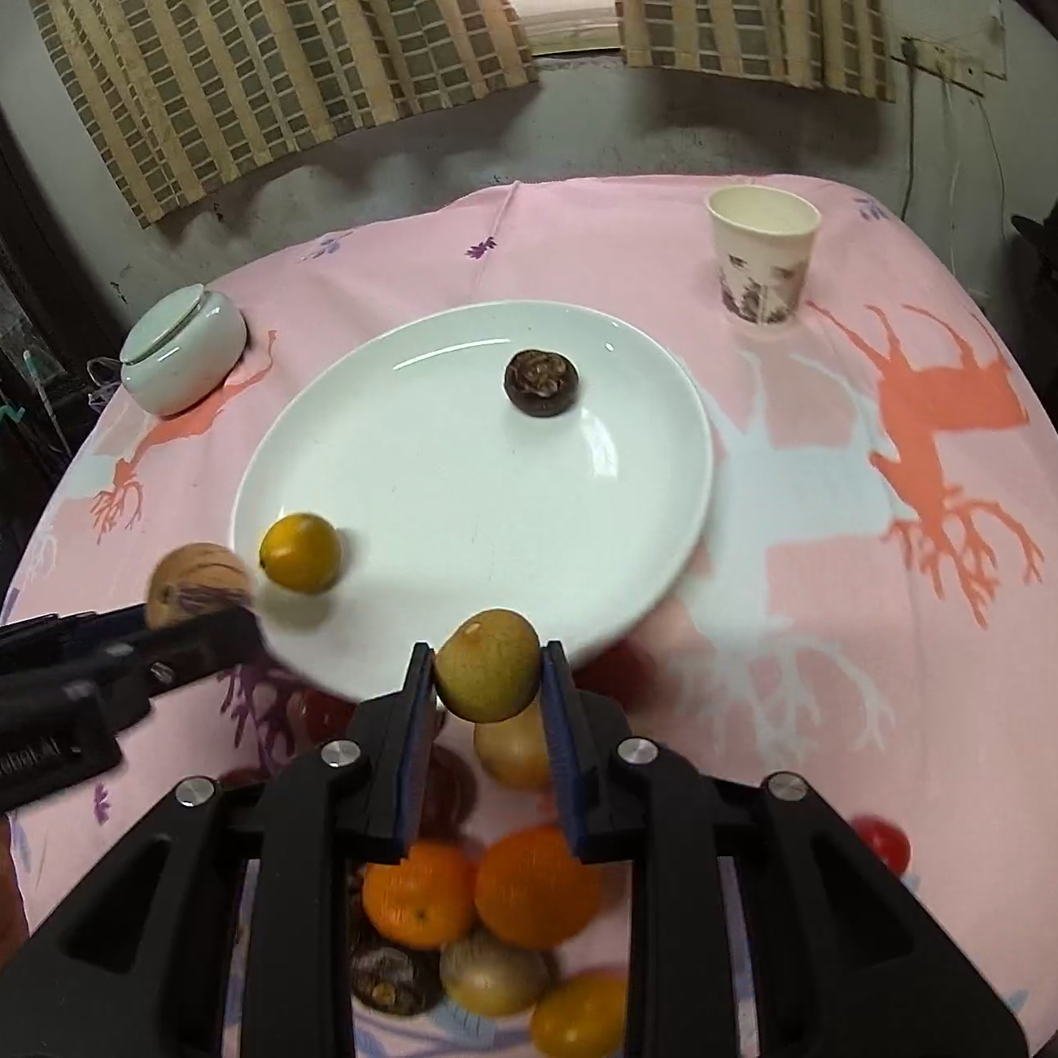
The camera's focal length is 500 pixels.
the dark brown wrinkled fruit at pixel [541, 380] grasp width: 4.1cm
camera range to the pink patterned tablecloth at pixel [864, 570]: 18.3cm
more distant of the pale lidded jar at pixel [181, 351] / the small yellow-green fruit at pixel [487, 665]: The pale lidded jar
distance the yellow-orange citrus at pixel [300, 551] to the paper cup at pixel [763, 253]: 29.4cm
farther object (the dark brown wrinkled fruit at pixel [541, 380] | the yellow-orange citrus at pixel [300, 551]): The dark brown wrinkled fruit
